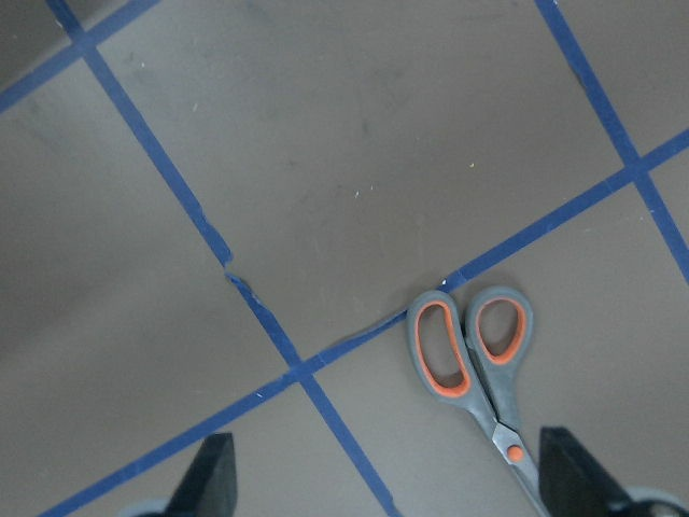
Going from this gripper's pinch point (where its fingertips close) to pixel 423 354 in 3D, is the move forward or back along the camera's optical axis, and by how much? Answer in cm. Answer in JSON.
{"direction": "forward", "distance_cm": 15.6}

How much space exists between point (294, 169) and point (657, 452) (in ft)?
0.970

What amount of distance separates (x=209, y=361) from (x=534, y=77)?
263 millimetres

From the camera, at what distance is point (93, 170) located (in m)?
0.303

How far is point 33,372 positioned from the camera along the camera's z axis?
0.323 meters

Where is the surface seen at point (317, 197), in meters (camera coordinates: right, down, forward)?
(-0.017, -0.038, 0.303)

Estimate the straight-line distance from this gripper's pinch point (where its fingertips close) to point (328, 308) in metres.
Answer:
0.157

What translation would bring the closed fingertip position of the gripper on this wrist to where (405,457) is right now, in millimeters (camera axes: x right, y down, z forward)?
(27, 71, 167)

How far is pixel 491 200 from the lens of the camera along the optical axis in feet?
0.991

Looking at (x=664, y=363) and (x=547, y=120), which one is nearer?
(x=547, y=120)

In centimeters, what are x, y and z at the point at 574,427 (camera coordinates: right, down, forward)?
(14.8, 10.8, 32.2)

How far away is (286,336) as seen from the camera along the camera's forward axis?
1.038 feet

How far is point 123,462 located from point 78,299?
11.3 cm

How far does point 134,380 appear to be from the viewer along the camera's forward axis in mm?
323

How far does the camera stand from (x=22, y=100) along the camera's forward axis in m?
0.298

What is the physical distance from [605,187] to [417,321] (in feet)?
0.454

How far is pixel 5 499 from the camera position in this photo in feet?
1.105

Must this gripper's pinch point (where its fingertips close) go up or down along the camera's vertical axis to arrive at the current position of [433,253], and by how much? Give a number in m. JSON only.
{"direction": "up", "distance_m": 0.062}

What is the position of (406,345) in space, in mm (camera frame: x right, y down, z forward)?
(38, 54, 317)

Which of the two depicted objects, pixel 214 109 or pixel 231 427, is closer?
pixel 214 109

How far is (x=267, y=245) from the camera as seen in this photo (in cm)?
30.8

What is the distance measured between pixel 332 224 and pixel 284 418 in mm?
130

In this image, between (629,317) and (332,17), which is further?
(629,317)

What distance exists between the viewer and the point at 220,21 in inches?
11.39

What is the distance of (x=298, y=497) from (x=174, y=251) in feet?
0.593
